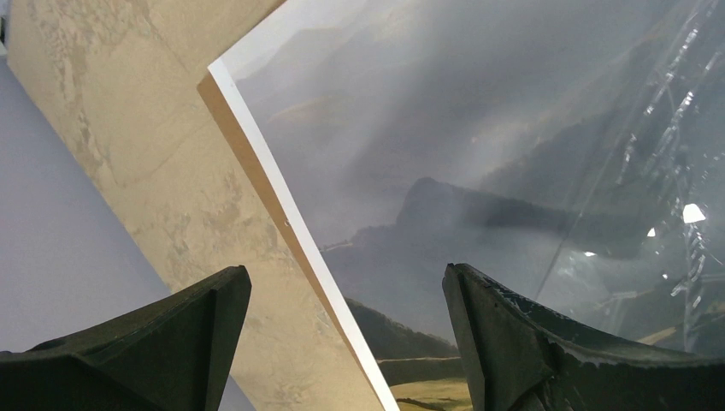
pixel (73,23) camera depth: 26.1 cm
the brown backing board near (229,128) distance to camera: 22.1 cm
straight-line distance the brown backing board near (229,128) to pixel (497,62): 15.8 cm
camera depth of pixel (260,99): 19.7 cm
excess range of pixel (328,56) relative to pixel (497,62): 3.4 cm
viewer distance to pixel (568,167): 13.4 cm
